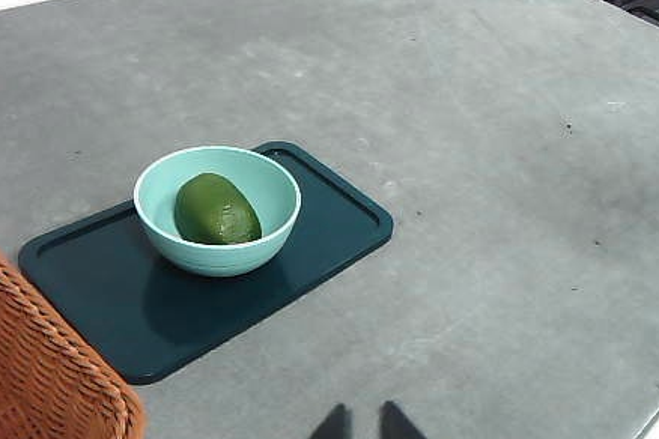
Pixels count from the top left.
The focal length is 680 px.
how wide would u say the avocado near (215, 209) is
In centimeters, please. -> 5.8 centimeters
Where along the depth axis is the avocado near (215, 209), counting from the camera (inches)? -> 20.3 inches or so.
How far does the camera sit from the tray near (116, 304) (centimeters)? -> Approximately 49.5 centimeters.
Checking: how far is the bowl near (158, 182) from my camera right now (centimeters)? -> The camera is 53.2 centimeters from the bowl near (158, 182).
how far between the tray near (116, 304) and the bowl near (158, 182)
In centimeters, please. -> Roughly 10.1 centimeters.
